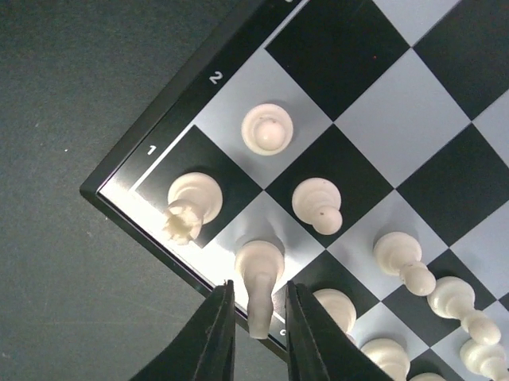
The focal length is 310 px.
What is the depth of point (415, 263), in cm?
9.6
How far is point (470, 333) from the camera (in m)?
0.098
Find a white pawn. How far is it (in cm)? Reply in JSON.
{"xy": [398, 252], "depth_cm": 10.4}
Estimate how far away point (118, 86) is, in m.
0.111
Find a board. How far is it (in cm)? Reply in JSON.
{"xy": [391, 87], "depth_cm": 9.6}
